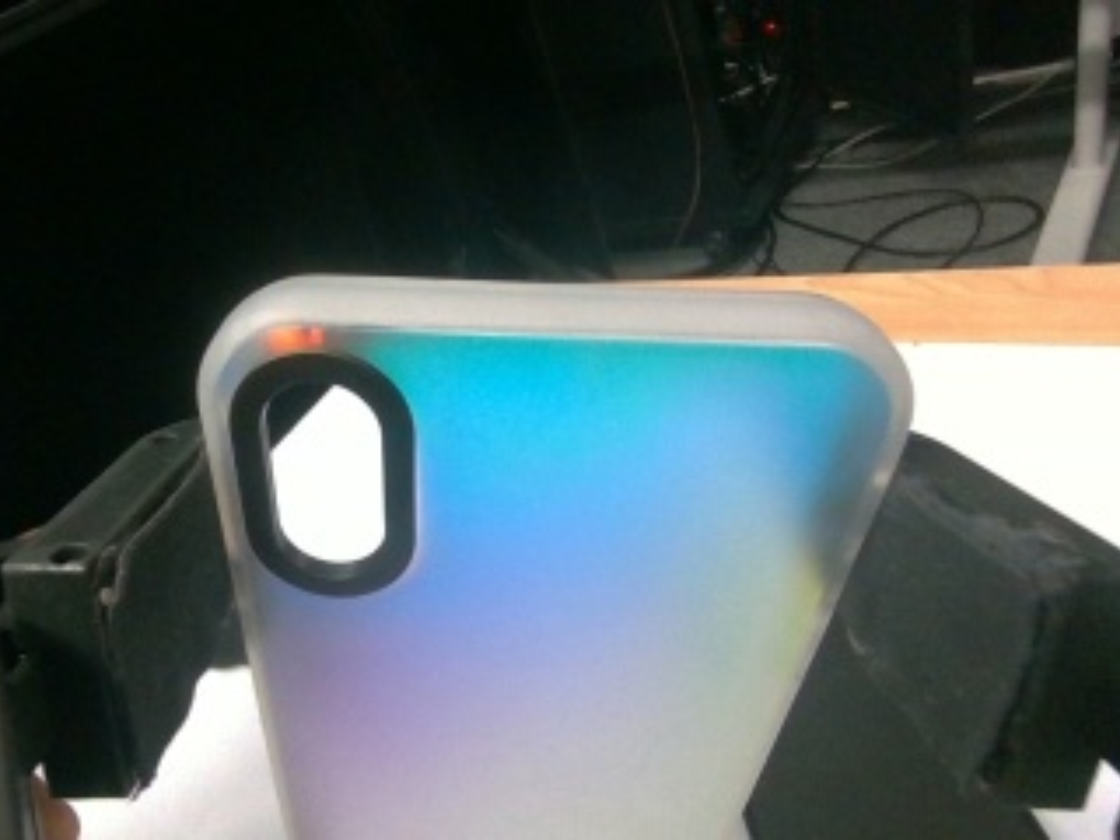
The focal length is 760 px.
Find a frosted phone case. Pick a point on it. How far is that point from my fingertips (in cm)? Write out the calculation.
Where the fingertips would meet: at (509, 462), depth ≈ 11.2 cm
Frosted phone case: at (526, 687), depth ≈ 9.1 cm
Ahead = object depth − fingertip depth = 9.1 − 11.2 = -2.1 cm
Right of the fingertips ≈ 0.0 cm
Down from the fingertips ≈ 2.6 cm
Straight-line distance = √(ahead² + right² + down²) = √((-2.1)² + 0.0² + 2.6²) = 3.3 cm
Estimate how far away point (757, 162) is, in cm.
169.2
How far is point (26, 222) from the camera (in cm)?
99.7
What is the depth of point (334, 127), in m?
1.396
